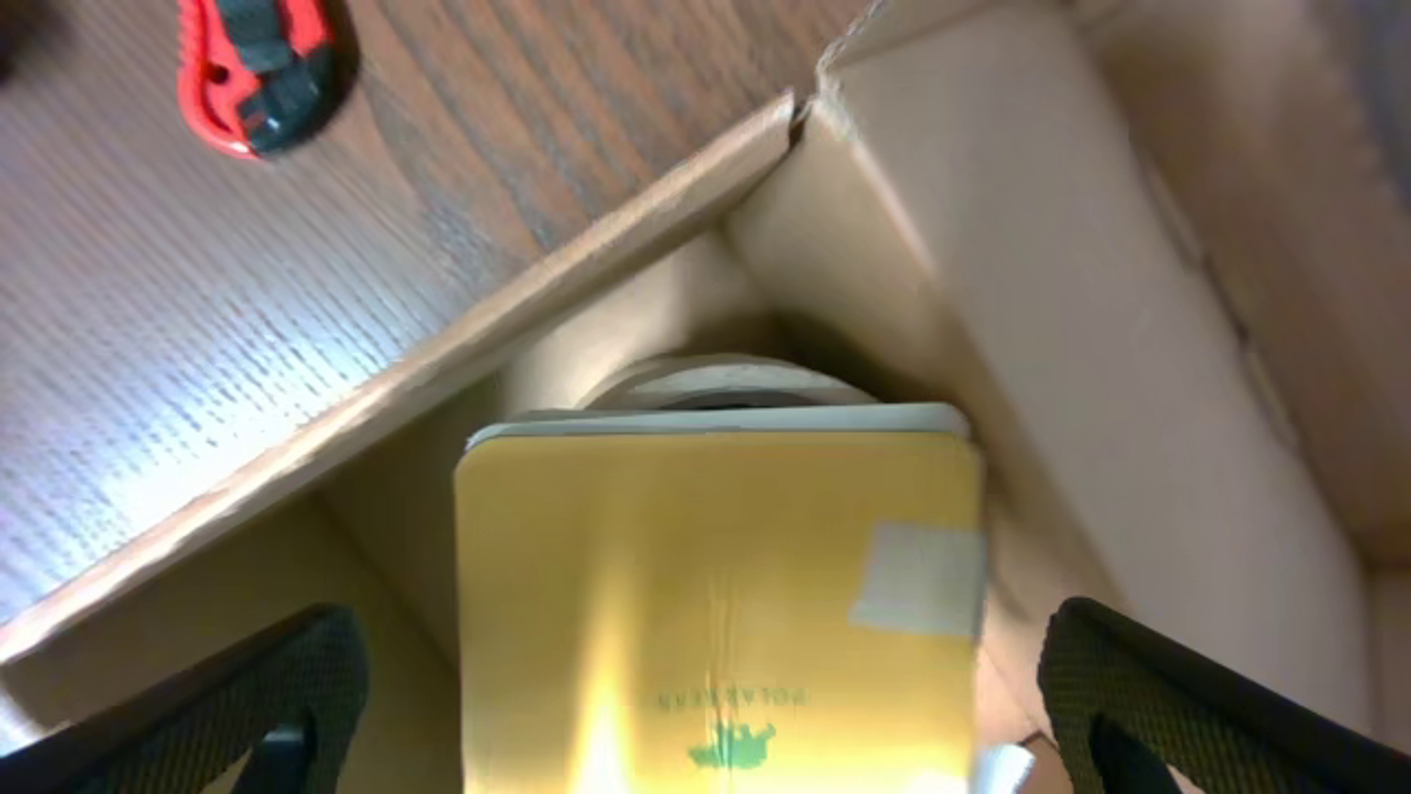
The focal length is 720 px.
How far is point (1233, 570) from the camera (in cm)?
14.5
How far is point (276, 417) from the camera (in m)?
0.188
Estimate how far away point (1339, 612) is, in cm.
18.2
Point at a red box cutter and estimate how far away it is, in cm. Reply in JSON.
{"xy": [256, 43], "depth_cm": 16.5}
